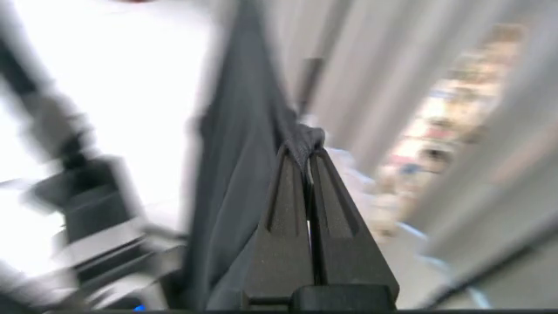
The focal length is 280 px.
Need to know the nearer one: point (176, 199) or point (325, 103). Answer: point (176, 199)
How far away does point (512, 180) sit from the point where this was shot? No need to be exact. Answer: around 103 centimetres
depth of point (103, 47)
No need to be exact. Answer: around 199 centimetres
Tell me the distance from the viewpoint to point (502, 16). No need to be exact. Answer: around 96 centimetres
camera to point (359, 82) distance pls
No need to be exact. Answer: around 155 centimetres
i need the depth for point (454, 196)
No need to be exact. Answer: around 123 centimetres
